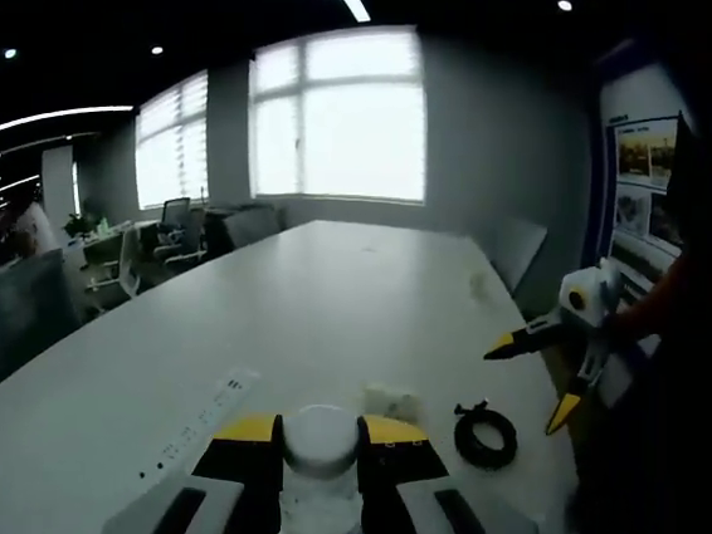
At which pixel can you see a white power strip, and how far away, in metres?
[200,419], 0.312 metres

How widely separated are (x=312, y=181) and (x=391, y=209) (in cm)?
78.1

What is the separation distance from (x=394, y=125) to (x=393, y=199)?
0.638 metres

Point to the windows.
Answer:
[345, 131]

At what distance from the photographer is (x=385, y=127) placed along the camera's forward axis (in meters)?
1.994

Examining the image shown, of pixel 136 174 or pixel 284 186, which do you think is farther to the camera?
pixel 136 174

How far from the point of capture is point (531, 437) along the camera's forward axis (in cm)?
27.6

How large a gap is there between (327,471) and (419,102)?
2.316 m

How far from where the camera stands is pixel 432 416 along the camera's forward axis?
1.123 ft

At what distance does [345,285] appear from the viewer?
2.492ft

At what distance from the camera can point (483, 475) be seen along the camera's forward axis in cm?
23.7

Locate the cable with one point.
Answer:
[486,435]

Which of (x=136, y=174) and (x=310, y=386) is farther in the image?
(x=136, y=174)

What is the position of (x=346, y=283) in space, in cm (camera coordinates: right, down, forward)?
(-2.8, 4.7, 77.4)

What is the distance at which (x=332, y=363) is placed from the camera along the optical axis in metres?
0.455

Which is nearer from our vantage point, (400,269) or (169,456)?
(169,456)

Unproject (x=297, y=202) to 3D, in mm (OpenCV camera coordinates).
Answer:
(-531, -597, 2383)

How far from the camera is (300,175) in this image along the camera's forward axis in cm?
236.9

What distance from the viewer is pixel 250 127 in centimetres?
227.1

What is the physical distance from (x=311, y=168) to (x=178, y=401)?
7.475 feet
